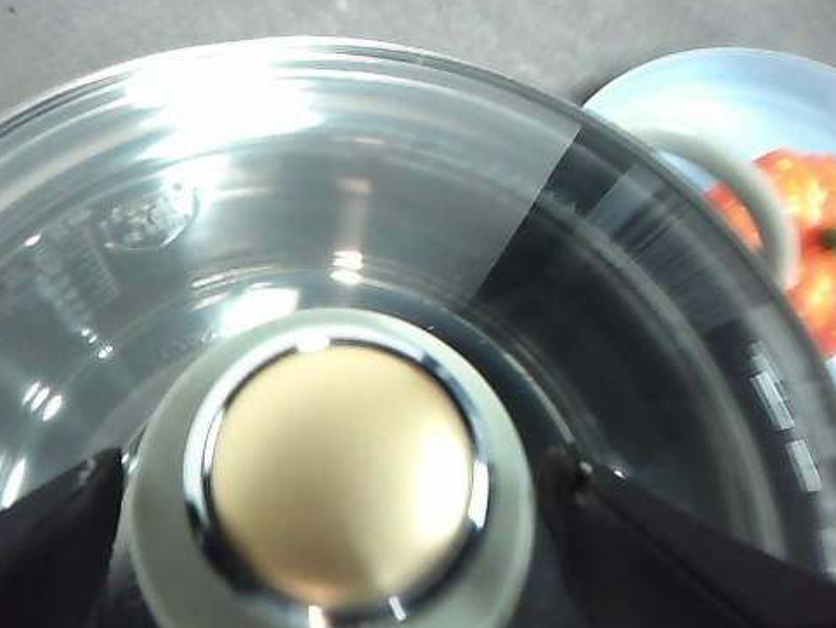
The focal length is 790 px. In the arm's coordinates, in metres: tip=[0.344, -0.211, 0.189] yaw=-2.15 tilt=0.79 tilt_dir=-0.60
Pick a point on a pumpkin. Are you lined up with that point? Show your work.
Pumpkin: pixel (829, 196)
Going straight down, the gripper lands at: (335, 470)
Error right in the image ≈ 0.187 m
Error up in the image ≈ 0.131 m
Image right, in the arm's axes = (cos(yaw), sin(yaw)) = (cos(-2.15), sin(-2.15)) = (-0.547, -0.837)
Image up, in the arm's axes = (-sin(yaw), cos(yaw)) = (0.837, -0.547)
Move = error right × image right + error up × image up = 0.187 × (-0.547, -0.837) + 0.131 × (0.837, -0.547) = (0.007, -0.228) m
New position = tip + move = (0.344, -0.211) + (0.007, -0.228) = (0.351, -0.439) m
Distance to move = √(0.007² + (-0.228)²) = 0.228 m
Lined up (within 0.02 m)? 0.228 ≥ 0.02, so no
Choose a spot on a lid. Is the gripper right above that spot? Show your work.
Lid: pixel (139, 228)
Going straight down, the gripper lands at: (335, 470)
Error right in the image ≈ -0.051 m
Error up in the image ≈ 0.078 m
Image right, in the arm's axes = (cos(yaw), sin(yaw)) = (cos(-2.15), sin(-2.15)) = (-0.547, -0.837)
Image up, in the arm's axes = (-sin(yaw), cos(yaw)) = (0.837, -0.547)
Move = error right × image right + error up × image up = -0.051 × (-0.547, -0.837) + 0.078 × (0.837, -0.547) = (0.093, 0.000) m
New position = tip + move = (0.344, -0.211) + (0.093, 0.000) = (0.437, -0.211) m
Distance to move = √(0.093² + 0.000²) = 0.093 m
Lined up (within 0.02 m)? 0.093 ≥ 0.02, so no
